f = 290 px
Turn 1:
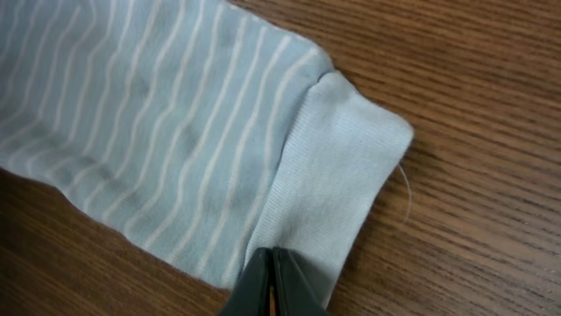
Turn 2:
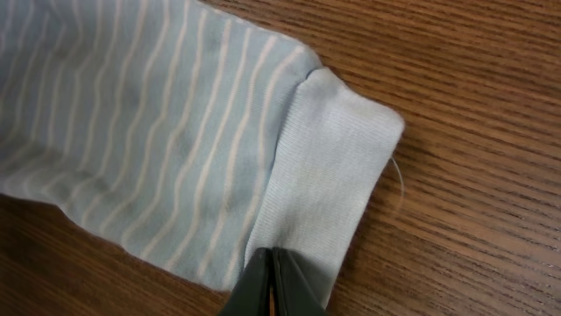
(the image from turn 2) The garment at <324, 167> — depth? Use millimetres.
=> 92
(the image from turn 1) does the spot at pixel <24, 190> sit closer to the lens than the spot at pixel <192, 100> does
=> Nope.
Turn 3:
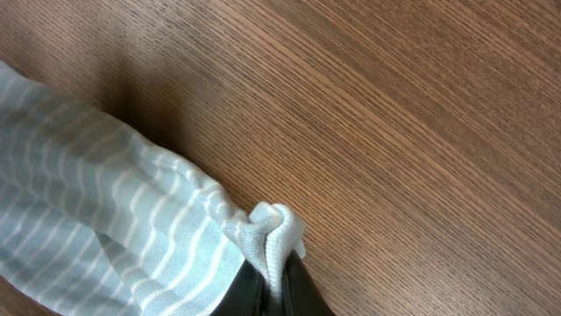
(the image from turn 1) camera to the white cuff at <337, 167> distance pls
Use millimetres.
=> 91
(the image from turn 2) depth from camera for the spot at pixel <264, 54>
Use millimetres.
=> 96
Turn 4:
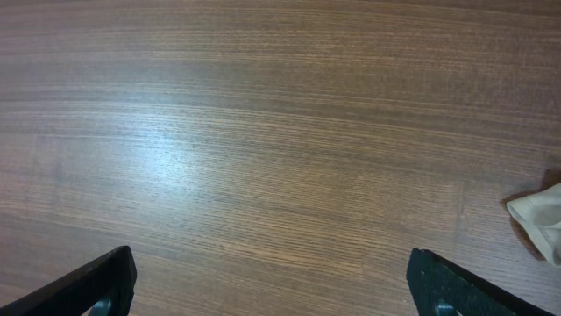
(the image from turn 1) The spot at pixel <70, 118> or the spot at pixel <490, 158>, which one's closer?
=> spot at pixel <490, 158>
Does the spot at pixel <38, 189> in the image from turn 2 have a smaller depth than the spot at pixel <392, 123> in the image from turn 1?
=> Nope.
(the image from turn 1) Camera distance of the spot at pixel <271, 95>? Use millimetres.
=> 95
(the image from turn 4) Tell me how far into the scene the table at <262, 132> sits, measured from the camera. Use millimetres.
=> 301
